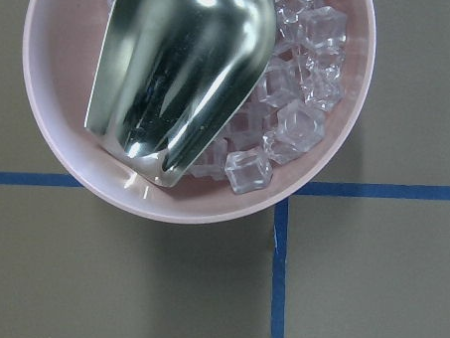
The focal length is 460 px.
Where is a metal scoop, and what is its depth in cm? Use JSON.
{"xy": [181, 47], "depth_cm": 26.6}
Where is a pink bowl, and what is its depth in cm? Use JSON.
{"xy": [51, 128], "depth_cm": 26.9}
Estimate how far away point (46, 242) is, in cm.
36.4
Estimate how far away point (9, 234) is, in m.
0.369
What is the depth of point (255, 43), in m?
0.254
